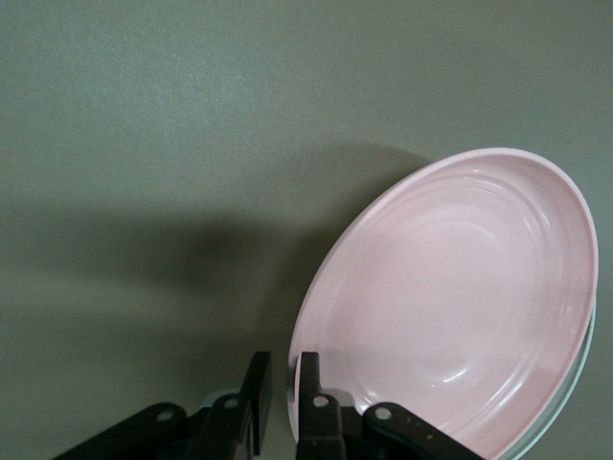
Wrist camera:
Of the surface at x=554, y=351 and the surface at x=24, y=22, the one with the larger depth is the surface at x=554, y=351.
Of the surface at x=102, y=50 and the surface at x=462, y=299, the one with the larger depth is the surface at x=462, y=299.
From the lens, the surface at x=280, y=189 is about 0.19 metres away.
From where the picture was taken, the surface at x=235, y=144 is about 0.18 metres away.
